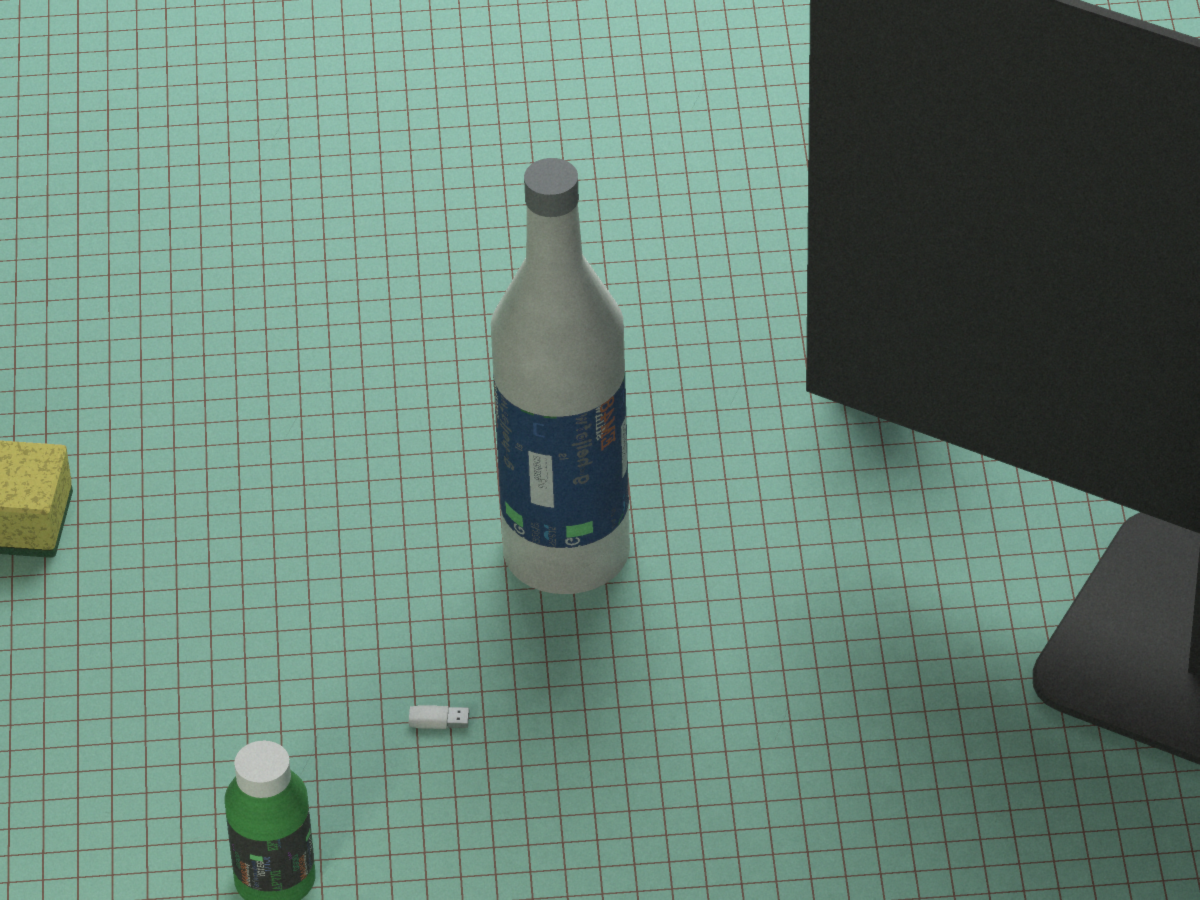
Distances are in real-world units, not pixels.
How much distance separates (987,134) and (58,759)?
648 mm

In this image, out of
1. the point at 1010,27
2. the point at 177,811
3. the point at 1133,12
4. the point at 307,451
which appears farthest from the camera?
the point at 1133,12

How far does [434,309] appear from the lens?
3078 mm

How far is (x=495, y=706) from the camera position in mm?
2847

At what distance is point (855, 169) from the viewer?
273.7 centimetres

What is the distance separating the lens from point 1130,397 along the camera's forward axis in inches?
108.27

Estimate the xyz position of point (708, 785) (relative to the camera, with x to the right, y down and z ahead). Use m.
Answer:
(0.062, 0.191, 2.802)

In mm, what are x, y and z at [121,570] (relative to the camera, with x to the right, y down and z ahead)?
(-285, 72, 2929)

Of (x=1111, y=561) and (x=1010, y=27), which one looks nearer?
(x=1010, y=27)

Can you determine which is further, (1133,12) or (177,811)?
(1133,12)

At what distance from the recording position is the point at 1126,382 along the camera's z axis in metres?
2.744

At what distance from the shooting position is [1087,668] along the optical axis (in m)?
2.844

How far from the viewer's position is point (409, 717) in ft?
9.298

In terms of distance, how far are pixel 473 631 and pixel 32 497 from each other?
0.903 ft

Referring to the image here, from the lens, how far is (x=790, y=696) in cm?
284.8

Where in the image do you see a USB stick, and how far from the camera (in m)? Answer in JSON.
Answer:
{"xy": [438, 717], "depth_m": 2.833}

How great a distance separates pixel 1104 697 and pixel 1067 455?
14.3 centimetres

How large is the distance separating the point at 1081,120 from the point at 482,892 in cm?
54.7
